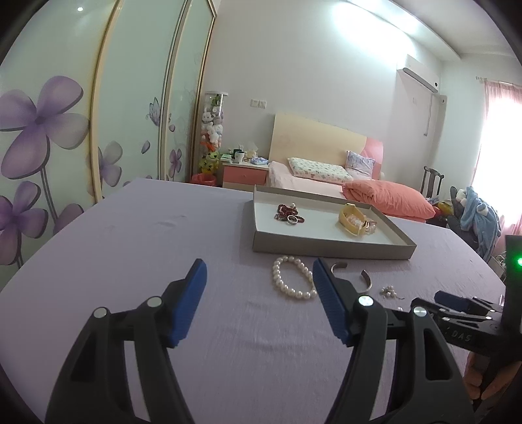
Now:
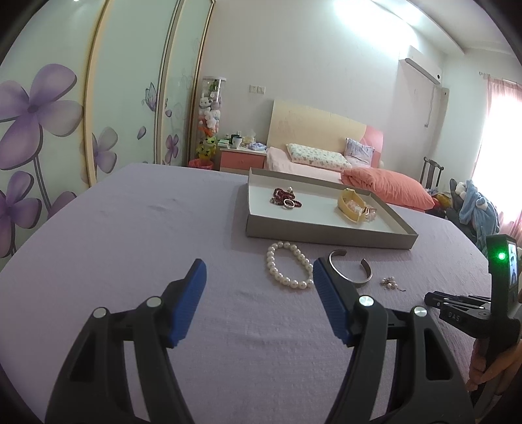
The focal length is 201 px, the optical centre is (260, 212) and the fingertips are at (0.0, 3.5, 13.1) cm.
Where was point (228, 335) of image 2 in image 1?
[237, 342]
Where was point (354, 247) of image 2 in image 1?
[355, 259]
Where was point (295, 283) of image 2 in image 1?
[299, 294]
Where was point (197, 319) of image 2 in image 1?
[208, 328]
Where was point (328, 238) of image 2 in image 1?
[329, 252]
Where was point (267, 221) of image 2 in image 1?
[272, 237]
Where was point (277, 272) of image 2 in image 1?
[282, 284]
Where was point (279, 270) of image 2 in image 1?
[285, 282]
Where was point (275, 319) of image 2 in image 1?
[281, 326]
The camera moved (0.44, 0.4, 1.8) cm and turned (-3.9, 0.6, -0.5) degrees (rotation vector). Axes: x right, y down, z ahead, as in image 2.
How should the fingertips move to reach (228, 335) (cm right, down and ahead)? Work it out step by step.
Match in image 1: (237, 342)
Lens distortion: too large to triangulate
Depth by eye ~ 14.7 cm
Right of the camera ~ -2.7 cm
Down from the camera ~ 10.5 cm
From the fingertips = (right, down, depth) - fingertips = (-2.7, 10.5, 14.7) - (0.0, 3.5, 13.1) = (-2.7, 7.0, 1.6) cm
If I closed now, would that point be between the fingertips? no
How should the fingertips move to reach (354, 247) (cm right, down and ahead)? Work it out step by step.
Match in image 1: (355, 259)
Lens distortion: too large to triangulate
Depth by eye ~ 29.5 cm
Right of the camera ~ 15.2 cm
Down from the camera ~ 5.5 cm
From the fingertips = (right, down, depth) - fingertips = (15.2, 5.5, 29.5) - (0.0, 3.5, 13.1) = (15.2, 2.0, 16.4) cm
If I closed now, would that point be between the fingertips? no
